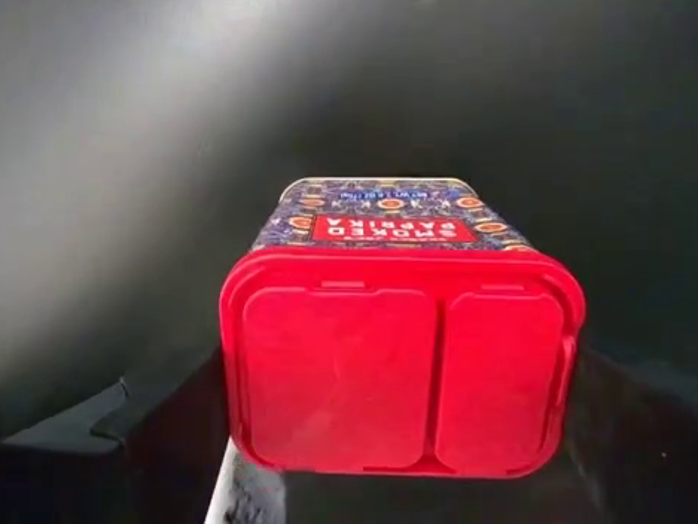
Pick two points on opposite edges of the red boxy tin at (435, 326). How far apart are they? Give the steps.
Real size ≈ 6.3 cm
Opposite edges: (220, 320), (578, 331)
Apparent size = √((578 - 220)² + (331 - 320)²) = 358 px
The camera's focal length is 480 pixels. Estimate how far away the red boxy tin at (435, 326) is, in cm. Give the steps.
Depth = focal length × real size / apparent size = 480 × 6.3 / 358 = 8.4 cm
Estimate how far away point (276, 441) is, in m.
0.091
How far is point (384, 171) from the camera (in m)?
0.155
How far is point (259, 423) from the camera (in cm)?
9.0
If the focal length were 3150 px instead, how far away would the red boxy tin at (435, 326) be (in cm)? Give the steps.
Depth = focal length × real size / apparent size = 3150 × 6.3 / 358 = 55.4 cm
